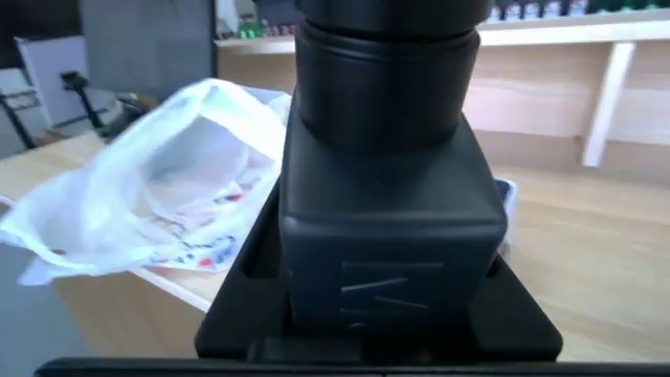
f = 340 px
the point at (372, 201) distance to camera: 2 inches
depth at the point at (107, 169): 19 inches
sensor-to-point at (609, 264) distance: 12 inches
the point at (620, 52) depth (from camera): 16 inches
Euclidean the point at (107, 169)–the point at (372, 201): 21 inches
d(the point at (609, 264), the point at (436, 275)): 14 inches
